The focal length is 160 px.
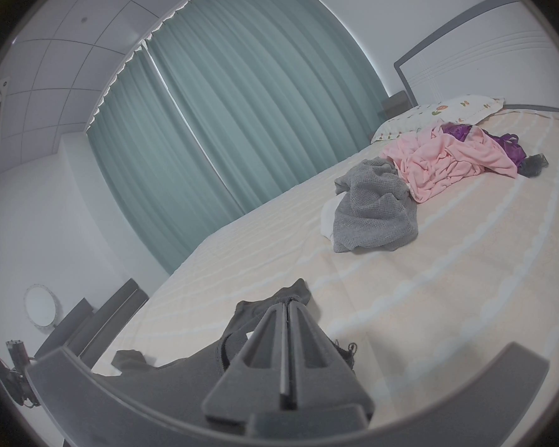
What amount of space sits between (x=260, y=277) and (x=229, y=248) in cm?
35.9

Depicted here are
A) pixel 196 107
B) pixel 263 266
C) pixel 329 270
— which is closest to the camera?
pixel 329 270

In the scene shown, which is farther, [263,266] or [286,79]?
[286,79]

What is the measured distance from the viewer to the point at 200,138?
131.4 cm

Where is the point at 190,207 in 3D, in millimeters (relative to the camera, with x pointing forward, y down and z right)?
(1614, -166, -949)

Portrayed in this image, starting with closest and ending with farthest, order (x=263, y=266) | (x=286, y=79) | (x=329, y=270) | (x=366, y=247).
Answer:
(x=366, y=247) < (x=329, y=270) < (x=263, y=266) < (x=286, y=79)

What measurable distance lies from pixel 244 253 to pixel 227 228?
68.1cm

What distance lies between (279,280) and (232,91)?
5.090 ft

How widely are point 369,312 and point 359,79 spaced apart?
66.85 inches

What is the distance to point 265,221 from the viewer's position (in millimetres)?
711

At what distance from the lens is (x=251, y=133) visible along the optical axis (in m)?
1.27

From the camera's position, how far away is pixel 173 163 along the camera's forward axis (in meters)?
1.43

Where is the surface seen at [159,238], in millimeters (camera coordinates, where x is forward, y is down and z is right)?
(1843, 204, -1577)

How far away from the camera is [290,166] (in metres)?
1.36

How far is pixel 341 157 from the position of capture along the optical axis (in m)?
1.29

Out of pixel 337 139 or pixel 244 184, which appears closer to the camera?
pixel 337 139

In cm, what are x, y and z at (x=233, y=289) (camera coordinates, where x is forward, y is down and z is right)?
(34.7, 14.9, -10.3)

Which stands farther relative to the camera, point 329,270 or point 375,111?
point 375,111

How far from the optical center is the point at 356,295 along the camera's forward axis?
175mm

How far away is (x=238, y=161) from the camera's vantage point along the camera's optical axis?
4.533ft

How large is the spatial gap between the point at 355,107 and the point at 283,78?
66.0cm

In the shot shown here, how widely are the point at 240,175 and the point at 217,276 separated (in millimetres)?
1144

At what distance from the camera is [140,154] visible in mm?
1412
